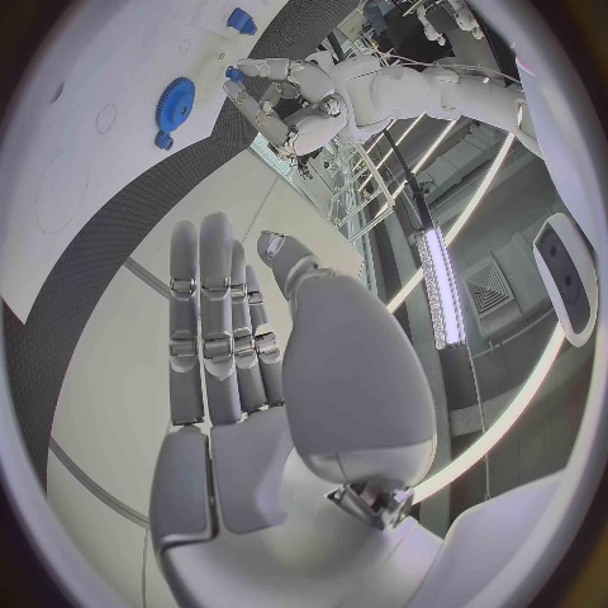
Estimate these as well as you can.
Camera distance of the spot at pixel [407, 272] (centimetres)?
Approx. 208.4cm
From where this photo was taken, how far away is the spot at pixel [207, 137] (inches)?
Approx. 10.3in
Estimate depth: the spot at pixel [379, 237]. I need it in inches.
Approx. 99.1in
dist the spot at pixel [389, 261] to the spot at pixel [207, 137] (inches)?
Approx. 101.4in
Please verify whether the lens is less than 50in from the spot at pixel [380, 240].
No
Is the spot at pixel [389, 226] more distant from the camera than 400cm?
No
